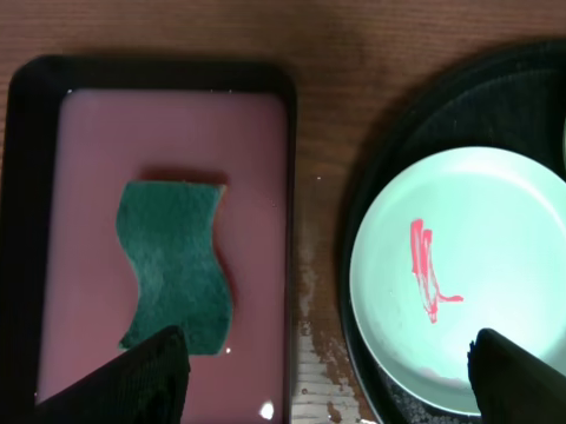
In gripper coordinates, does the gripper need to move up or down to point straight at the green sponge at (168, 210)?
Down.
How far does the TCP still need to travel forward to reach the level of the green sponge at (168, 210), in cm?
About 15.7 cm.
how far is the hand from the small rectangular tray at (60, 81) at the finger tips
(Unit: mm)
About 281 mm.
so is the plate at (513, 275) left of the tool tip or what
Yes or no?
No.
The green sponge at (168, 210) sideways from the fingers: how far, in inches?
4.2 in to the left.
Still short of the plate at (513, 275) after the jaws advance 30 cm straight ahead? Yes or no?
No.
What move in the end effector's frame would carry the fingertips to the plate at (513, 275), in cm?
13.7 cm to the right, 9.4 cm down and 16.4 cm forward.
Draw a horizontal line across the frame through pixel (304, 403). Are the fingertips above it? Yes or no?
Yes.
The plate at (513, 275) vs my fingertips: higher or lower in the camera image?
Higher.
